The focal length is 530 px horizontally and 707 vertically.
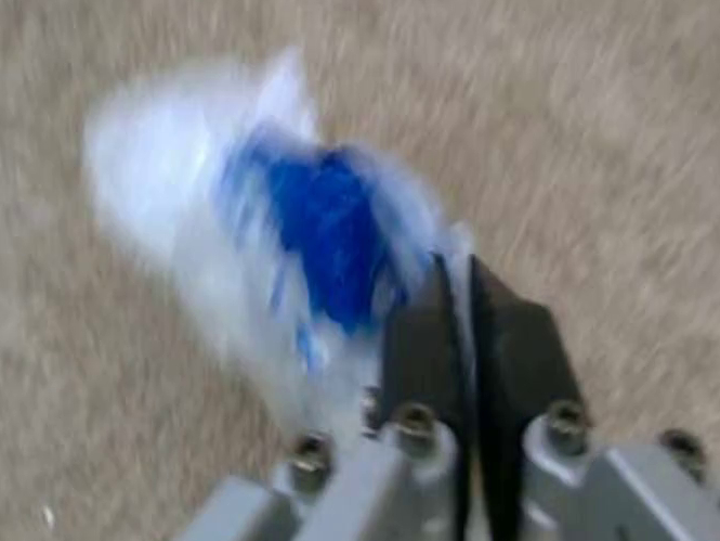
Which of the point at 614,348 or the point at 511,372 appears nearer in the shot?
the point at 511,372

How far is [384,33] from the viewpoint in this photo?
0.721ft

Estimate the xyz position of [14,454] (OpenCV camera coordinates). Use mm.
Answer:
(-103, 42, 167)

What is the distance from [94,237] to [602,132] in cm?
19.2

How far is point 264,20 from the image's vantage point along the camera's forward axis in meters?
0.222

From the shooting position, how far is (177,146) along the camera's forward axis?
0.180 m

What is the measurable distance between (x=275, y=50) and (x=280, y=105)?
1.26 inches

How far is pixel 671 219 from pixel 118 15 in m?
0.226

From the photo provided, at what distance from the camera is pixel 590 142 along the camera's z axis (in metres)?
0.203

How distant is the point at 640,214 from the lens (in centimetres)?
19.2

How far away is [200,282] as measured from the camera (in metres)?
0.172

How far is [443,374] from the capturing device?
0.331ft

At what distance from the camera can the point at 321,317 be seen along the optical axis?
0.148 metres

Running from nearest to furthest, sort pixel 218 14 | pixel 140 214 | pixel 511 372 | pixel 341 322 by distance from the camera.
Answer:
1. pixel 511 372
2. pixel 341 322
3. pixel 140 214
4. pixel 218 14

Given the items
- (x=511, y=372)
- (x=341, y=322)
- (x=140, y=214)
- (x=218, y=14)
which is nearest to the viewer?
(x=511, y=372)

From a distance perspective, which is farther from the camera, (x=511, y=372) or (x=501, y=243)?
(x=501, y=243)

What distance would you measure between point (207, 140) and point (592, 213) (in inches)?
5.49

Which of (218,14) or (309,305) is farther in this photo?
(218,14)

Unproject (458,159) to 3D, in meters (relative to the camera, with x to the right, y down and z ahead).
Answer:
(0.038, -0.032, 0.200)

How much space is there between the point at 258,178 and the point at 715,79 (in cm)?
19.5

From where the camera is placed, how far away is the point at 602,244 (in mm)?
188

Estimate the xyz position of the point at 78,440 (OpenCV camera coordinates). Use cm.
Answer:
(-8.6, 3.9, 16.8)

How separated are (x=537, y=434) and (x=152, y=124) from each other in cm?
15.1
